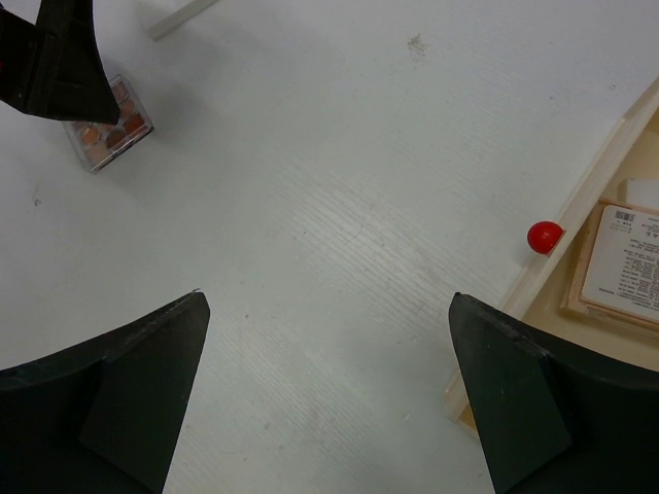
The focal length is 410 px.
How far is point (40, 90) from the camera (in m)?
0.240
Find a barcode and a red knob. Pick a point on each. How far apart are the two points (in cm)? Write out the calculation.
Barcode: pixel (621, 215), depth ≈ 22.6 cm
Red knob: pixel (543, 236), depth ≈ 22.6 cm
Offset across the image ≈ 4.6 cm
Depth offset = 22.6 - 22.6 = 0.0 cm
Distance = √(offset across the image² + depth offset²) = √(4.6² + 0.0²) = 4.6 cm
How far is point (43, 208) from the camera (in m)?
0.360
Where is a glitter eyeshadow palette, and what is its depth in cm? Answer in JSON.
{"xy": [99, 143], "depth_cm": 35.9}
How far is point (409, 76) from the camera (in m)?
0.310
